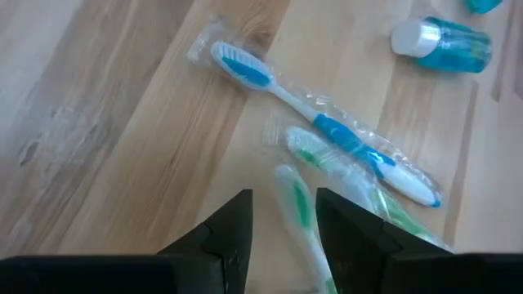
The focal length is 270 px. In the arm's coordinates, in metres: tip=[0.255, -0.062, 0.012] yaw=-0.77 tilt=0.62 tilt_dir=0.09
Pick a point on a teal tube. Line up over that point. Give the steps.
Teal tube: at (445, 45)
Going straight down, the gripper lands at: (260, 192)
Offset right in the picture: about 0.129 m
Offset up in the picture: about 0.097 m
Picture right, in the arm's axes = (cos(yaw), sin(yaw)) = (cos(-0.77), sin(-0.77)) = (0.718, -0.696)
Picture up, in the arm's axes = (-sin(yaw), cos(yaw)) = (0.696, 0.718)
Move = offset right * picture right + offset up * picture up = 0.129 * (0.718, -0.696) + 0.097 * (0.696, 0.718) = (0.160, -0.020) m
New position = tip + move = (0.255, -0.062) + (0.160, -0.020) = (0.415, -0.082) m
Length of the move = sqrt(0.160^2 + (-0.020)^2) = 0.161 m
Lined up before moving (within 0.02 m)? 0.161 >= 0.02, so no
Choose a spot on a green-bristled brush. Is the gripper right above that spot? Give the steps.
Green-bristled brush: at (298, 203)
Going straight down, the gripper lands at: (260, 192)
Offset right in the picture: about 0.023 m
Offset up in the picture: about -0.007 m
Picture right, in the arm's axes = (cos(yaw), sin(yaw)) = (cos(-0.77), sin(-0.77)) = (0.718, -0.696)
Picture up, in the arm's axes = (-sin(yaw), cos(yaw)) = (0.696, 0.718)
Move = offset right * picture right + offset up * picture up = 0.023 * (0.718, -0.696) + (-0.007) * (0.696, 0.718) = (0.012, -0.021) m
New position = tip + move = (0.255, -0.062) + (0.012, -0.021) = (0.267, -0.083) m
Length of the move = sqrt(0.012^2 + (-0.021)^2) = 0.024 m
Lined up (within 0.02 m)? 0.024 >= 0.02, so no
